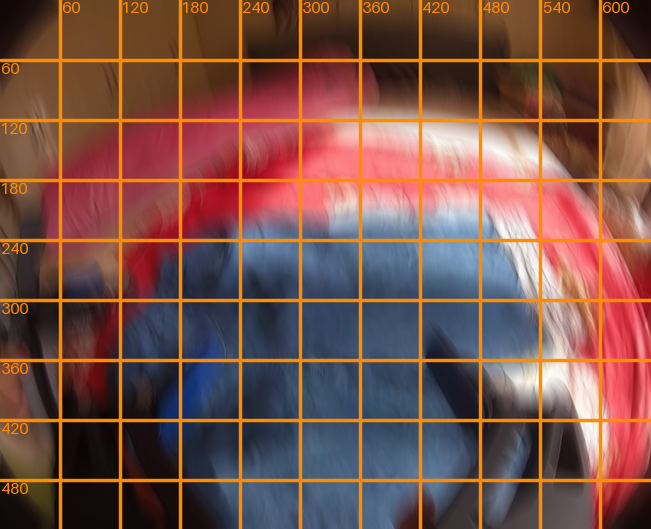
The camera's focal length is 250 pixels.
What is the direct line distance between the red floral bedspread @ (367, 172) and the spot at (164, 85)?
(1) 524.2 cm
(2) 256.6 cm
2
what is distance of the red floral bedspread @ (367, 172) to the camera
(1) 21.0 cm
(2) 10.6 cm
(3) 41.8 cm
3
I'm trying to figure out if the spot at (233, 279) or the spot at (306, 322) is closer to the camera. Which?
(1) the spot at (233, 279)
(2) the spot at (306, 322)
2
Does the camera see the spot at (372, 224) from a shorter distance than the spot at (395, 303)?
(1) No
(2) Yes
1
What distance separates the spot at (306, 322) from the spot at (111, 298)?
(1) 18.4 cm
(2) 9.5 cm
1
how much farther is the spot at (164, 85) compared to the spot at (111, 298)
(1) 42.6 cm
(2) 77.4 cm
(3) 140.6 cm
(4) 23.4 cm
3
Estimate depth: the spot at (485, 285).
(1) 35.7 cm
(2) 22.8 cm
2
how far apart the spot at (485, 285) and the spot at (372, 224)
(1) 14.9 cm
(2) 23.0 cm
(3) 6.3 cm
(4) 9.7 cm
1
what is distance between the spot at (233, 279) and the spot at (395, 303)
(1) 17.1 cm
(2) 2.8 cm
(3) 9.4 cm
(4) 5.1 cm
1
